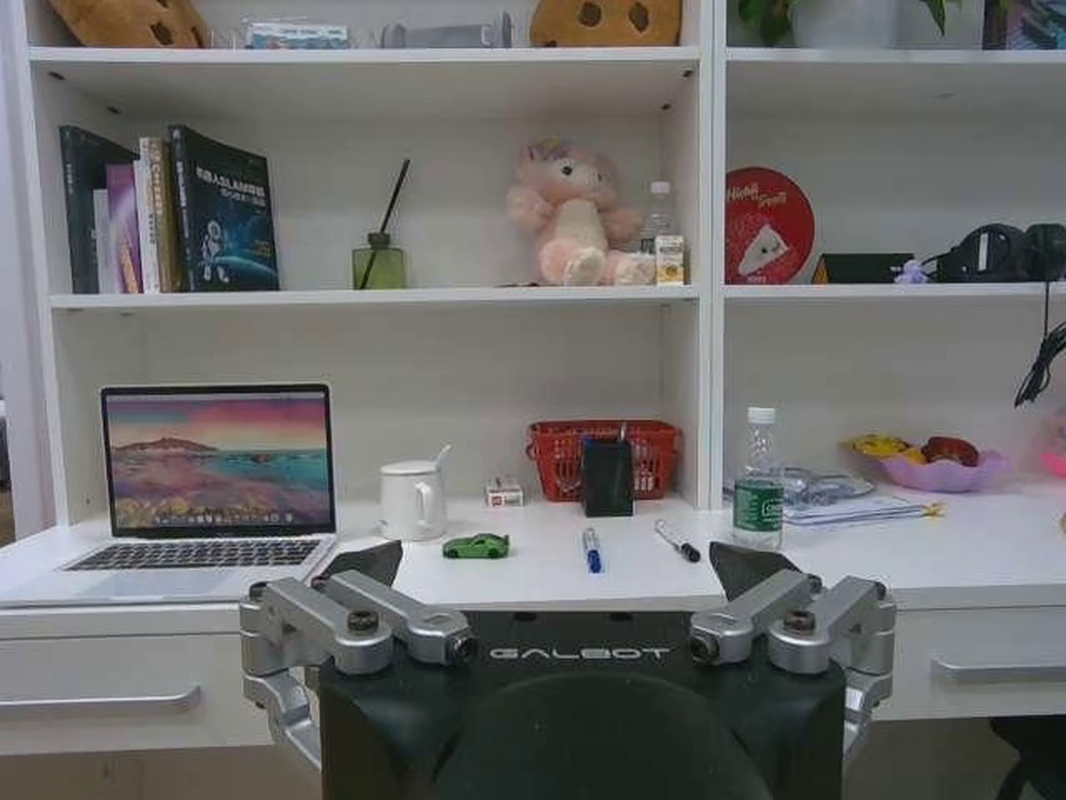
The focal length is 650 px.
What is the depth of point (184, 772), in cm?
125.4
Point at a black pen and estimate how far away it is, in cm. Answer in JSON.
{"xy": [687, 550], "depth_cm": 77.4}
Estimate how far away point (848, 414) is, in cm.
123.5
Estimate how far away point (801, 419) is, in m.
1.23
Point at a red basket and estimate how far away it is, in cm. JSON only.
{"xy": [553, 440], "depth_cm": 104.3}
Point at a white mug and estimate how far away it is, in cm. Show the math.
Location: (412, 487)
Endpoints: (413, 462), (413, 539)
Span in pixels = 539 − 462 = 77 px
True span ≈ 10.1 cm
Depth = focal length × true span ÷ span in pixels = 650 × 10.1 ÷ 77 = 85.3 cm
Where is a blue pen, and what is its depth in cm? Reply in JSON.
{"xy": [590, 540], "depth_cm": 83.5}
